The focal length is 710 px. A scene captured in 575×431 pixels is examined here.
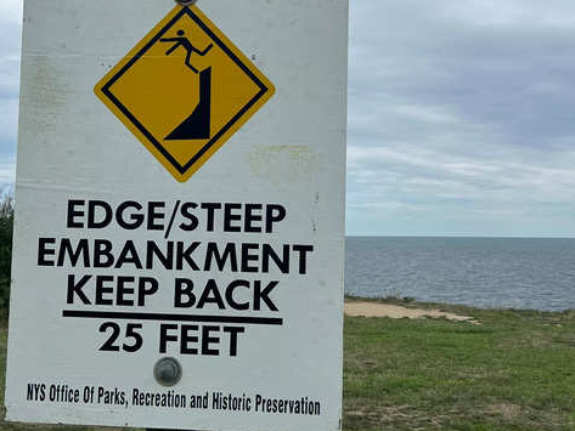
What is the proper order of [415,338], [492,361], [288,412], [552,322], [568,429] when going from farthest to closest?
[552,322], [415,338], [492,361], [568,429], [288,412]

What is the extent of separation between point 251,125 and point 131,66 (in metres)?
0.49

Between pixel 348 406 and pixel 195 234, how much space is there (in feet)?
25.6

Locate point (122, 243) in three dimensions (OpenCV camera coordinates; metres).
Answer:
(-0.58, 0.10, 2.53)

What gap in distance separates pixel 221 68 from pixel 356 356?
464 inches

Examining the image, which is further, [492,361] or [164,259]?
[492,361]

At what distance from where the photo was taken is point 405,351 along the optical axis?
14.7 metres

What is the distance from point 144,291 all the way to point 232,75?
0.82 m

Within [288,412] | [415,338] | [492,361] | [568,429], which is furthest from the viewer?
[415,338]

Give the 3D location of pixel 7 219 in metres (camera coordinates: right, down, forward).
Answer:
(-7.68, 0.08, 20.10)

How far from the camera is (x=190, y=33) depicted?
2.54 m

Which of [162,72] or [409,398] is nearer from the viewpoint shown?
[162,72]

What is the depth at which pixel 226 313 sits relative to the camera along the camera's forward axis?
8.11 ft

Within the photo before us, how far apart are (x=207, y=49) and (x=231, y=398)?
1.23m

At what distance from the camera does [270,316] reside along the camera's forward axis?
8.08 ft

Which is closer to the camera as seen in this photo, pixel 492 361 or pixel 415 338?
pixel 492 361

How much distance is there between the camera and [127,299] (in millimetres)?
2516

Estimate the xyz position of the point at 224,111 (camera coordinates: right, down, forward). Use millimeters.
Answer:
(-223, -370, 2510)

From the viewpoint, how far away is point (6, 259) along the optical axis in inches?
763

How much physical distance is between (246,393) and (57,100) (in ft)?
4.09

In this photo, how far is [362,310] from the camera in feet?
83.4

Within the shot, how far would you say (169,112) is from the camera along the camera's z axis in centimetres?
254

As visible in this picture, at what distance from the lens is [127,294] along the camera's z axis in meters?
2.52
